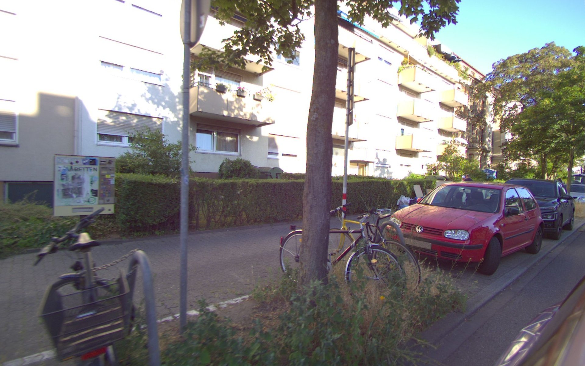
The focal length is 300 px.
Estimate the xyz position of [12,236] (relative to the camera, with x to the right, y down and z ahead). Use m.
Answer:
(-4.50, 0.90, 4.93)

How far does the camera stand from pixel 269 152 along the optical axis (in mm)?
17428

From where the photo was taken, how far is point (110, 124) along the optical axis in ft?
39.5

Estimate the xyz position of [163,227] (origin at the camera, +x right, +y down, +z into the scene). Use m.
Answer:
(-2.65, 0.97, 6.42)

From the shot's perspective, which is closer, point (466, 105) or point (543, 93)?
point (543, 93)

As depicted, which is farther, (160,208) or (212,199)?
(212,199)

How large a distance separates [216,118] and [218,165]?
2.25 meters

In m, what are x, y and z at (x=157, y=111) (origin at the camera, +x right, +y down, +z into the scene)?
(-5.70, -2.81, 13.10)

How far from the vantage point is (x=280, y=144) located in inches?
699

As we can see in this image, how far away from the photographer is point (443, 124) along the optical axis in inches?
1227

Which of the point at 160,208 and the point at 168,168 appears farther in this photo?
the point at 168,168

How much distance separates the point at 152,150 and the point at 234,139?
7632mm

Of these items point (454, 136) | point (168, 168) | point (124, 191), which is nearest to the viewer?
point (124, 191)

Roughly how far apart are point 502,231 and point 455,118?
29.4m

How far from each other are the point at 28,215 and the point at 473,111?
42454mm

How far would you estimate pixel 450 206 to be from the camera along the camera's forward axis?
17.9ft

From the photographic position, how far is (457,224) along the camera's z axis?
4.72 metres

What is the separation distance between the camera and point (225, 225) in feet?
24.0

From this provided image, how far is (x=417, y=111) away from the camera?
988 inches

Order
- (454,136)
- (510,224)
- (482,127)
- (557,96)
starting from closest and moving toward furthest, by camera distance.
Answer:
(510,224)
(557,96)
(454,136)
(482,127)

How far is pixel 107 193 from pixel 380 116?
21.7 metres

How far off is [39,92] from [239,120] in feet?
25.8

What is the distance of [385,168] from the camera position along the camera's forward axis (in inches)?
983
